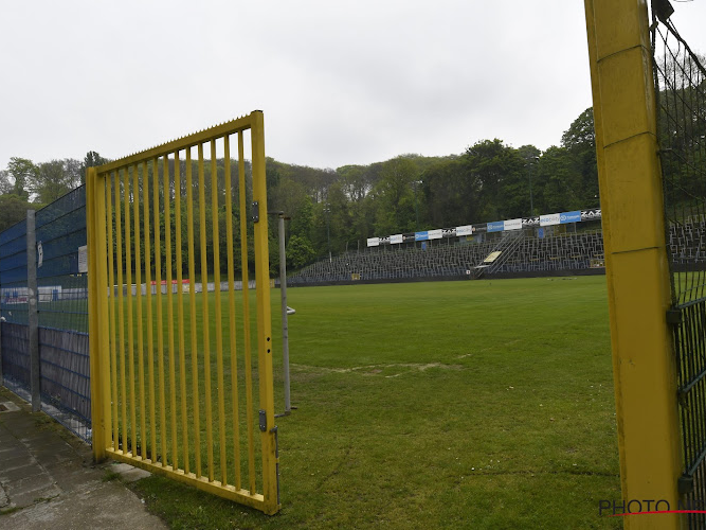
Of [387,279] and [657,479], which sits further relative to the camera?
[387,279]

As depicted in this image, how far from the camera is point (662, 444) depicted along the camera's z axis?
1.35m

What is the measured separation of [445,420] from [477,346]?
4298mm

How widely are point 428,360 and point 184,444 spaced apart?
4.89 meters

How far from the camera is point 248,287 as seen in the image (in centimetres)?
301

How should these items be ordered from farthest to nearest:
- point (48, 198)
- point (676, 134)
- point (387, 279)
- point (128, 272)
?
point (48, 198) → point (387, 279) → point (128, 272) → point (676, 134)

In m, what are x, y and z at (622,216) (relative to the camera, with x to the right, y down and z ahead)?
(0.78, -0.14, 1.40)

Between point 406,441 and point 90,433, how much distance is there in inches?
105

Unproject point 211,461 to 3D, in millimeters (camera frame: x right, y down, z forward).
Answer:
(-870, 1208, 3060)

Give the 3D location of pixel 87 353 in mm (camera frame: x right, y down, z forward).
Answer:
(-2213, 738, 4173)

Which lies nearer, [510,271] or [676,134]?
[676,134]

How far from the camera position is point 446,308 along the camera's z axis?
16215mm

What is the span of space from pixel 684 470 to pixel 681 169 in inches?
37.8

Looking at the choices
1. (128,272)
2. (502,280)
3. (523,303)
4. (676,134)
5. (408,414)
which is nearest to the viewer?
(676,134)

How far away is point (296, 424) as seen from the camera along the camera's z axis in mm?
4626

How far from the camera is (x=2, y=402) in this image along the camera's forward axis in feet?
20.3

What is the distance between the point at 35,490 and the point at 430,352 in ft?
19.5

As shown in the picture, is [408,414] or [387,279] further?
[387,279]

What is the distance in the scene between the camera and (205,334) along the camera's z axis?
3147 millimetres

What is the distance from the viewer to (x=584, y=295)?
18.1 metres

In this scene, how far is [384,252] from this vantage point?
68.3m

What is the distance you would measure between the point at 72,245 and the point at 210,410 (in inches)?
92.4

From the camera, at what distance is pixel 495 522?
261 centimetres
